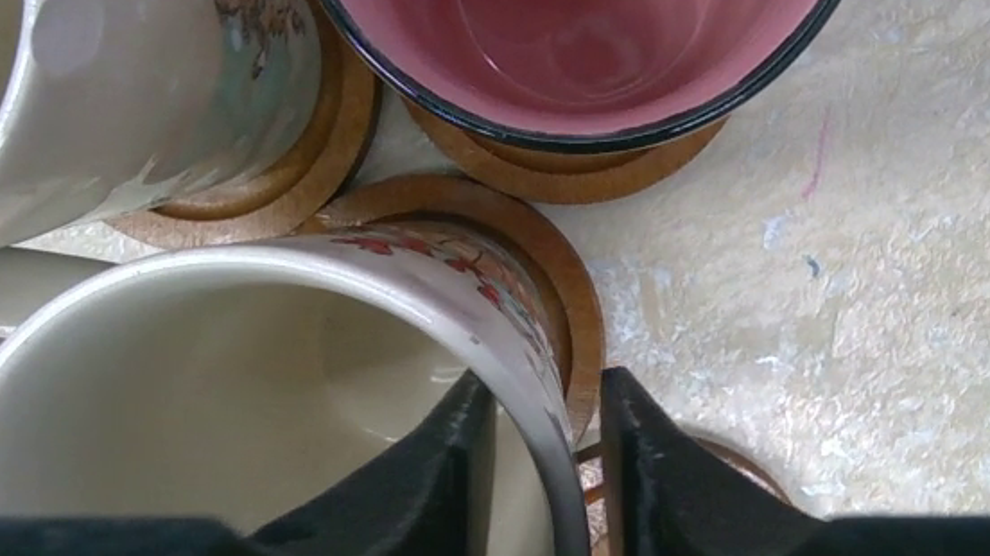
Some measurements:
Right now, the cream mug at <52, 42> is 9.4 cm from the gripper tips.
